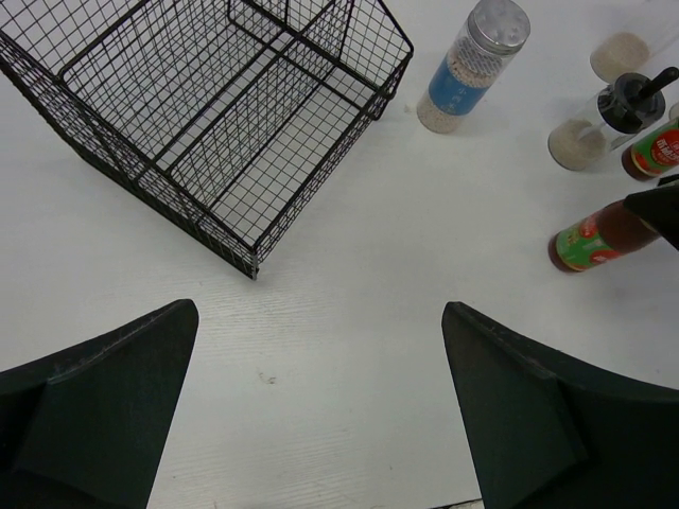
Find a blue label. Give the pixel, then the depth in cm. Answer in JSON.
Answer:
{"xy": [456, 91], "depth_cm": 43.3}

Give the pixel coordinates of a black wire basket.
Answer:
[216, 127]

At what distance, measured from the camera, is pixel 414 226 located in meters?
0.469

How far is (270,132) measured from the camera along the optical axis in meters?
0.469

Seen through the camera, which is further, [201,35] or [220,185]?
[201,35]

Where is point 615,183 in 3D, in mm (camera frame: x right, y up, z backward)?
(364, 100, -530)

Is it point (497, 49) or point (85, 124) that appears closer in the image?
point (85, 124)

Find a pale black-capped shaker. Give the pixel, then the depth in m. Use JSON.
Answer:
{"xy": [601, 122], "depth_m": 0.449}

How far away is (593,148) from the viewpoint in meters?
0.479

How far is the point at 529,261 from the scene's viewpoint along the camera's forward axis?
1.577 ft

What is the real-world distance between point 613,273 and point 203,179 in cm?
49.1

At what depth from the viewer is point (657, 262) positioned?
1.669 feet

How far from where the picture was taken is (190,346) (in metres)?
0.145

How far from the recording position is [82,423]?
0.273 feet

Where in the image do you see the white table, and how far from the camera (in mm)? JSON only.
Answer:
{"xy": [340, 244], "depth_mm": 450}

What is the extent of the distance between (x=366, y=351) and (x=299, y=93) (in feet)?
1.003

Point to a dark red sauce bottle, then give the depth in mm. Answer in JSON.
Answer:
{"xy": [594, 238], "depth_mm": 421}

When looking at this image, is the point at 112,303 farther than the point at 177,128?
No

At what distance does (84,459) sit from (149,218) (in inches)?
14.85

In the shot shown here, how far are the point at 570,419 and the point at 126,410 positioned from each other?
0.097 meters

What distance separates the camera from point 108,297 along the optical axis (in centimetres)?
39.8

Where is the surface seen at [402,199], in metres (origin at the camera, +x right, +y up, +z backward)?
(0.077, 0.070, -0.476)
